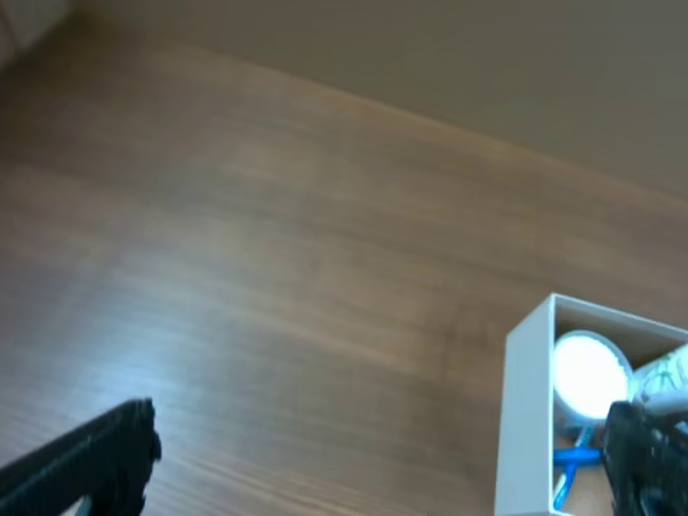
In the depth comparison of point <204, 144> and point <489, 489>, the closer one is point <489, 489>.
For point <618, 393> versus point <76, 300>, closer to the camera is point <618, 393>.
Point <446, 402> has a depth from the camera of 18 inches.
The distance from the camera to point <115, 371> comes out to 17 inches.
Point <251, 400> appears at a camera distance of 17 inches.
